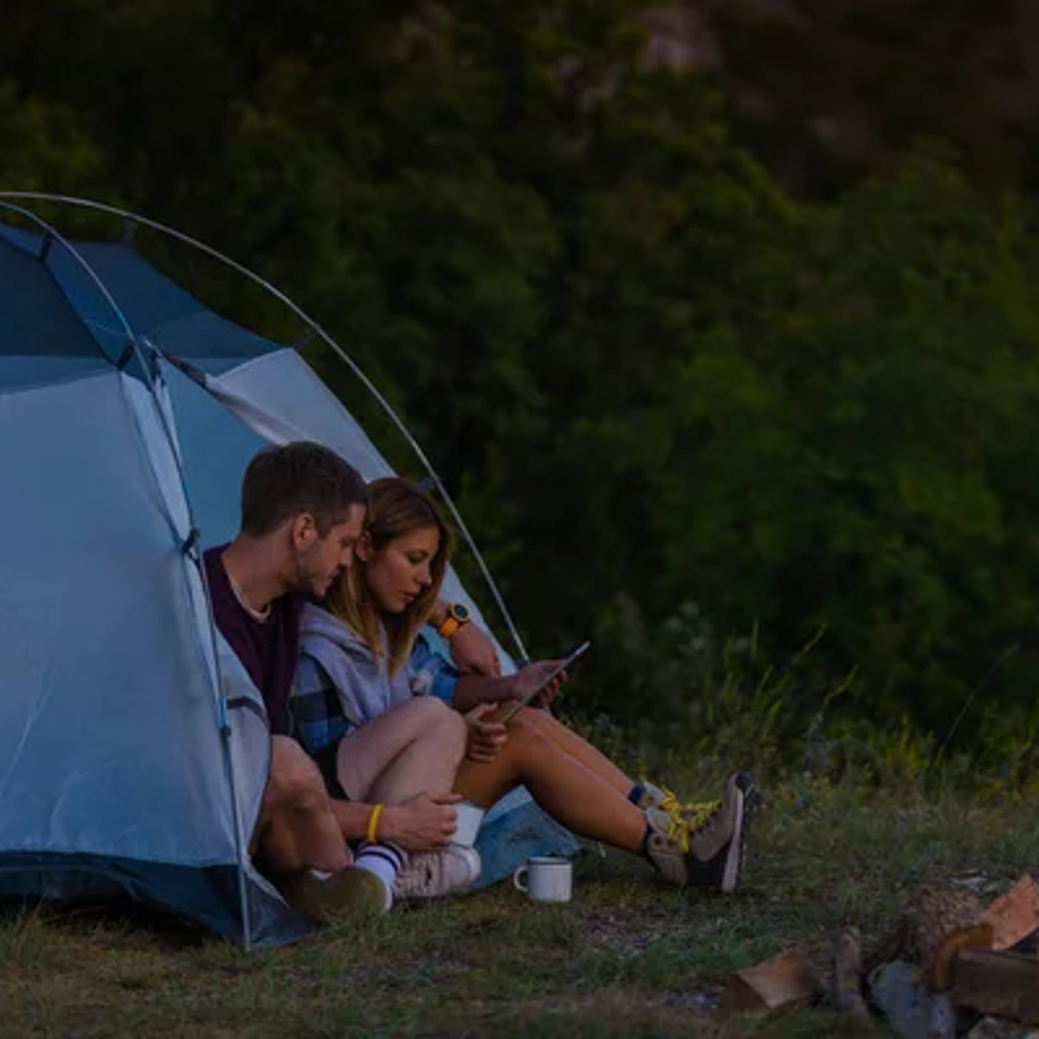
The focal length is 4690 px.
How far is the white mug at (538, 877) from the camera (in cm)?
1226.2
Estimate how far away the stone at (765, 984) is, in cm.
972.9
